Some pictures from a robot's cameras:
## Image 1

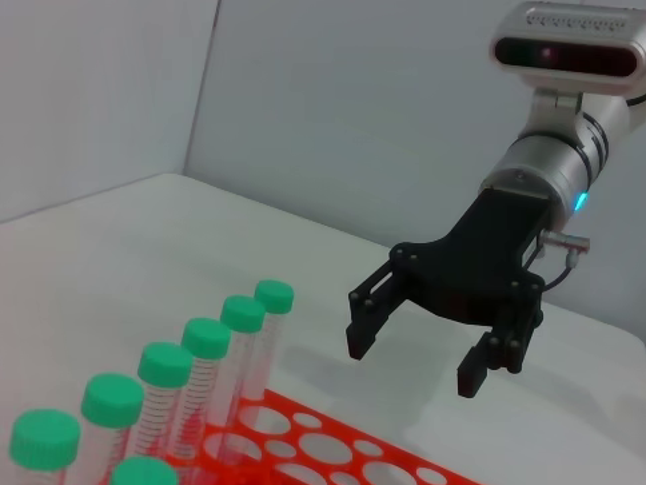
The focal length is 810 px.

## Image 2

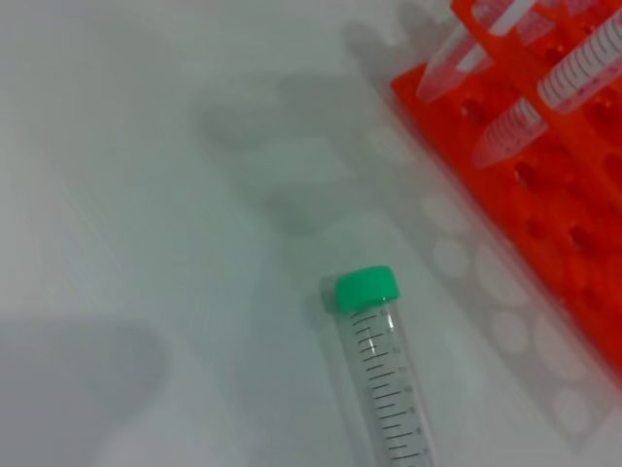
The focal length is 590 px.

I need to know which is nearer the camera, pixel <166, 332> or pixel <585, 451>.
pixel <166, 332>
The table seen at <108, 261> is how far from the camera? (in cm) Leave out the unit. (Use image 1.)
70.4
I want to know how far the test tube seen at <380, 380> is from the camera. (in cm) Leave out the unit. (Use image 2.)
19.5
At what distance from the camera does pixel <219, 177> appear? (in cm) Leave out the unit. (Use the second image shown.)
20.9
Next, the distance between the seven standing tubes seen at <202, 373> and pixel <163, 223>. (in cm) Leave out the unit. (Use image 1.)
48.0
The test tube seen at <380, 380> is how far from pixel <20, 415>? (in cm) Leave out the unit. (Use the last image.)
10.6
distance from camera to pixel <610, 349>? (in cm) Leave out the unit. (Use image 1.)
84.7
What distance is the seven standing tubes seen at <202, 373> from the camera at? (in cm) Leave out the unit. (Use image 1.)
36.7
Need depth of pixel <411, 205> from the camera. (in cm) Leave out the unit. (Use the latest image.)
23.7
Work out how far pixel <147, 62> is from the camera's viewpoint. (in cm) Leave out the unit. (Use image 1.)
85.9
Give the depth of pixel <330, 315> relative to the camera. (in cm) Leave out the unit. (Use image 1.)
72.4
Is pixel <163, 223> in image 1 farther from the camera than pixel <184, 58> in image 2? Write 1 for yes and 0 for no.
1
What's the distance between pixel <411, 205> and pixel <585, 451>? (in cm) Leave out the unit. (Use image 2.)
11.2
